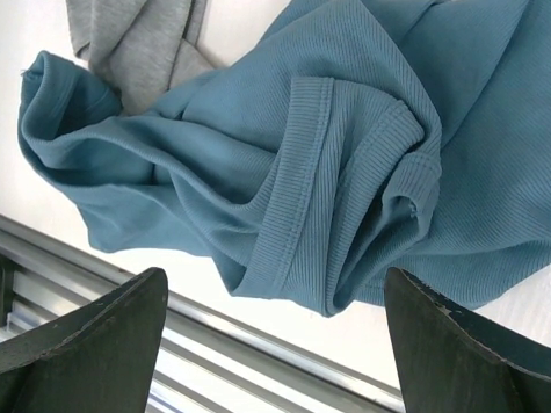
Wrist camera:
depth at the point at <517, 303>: 22.6cm
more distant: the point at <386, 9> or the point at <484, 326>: The point at <386, 9>
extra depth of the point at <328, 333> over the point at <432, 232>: 6.3cm
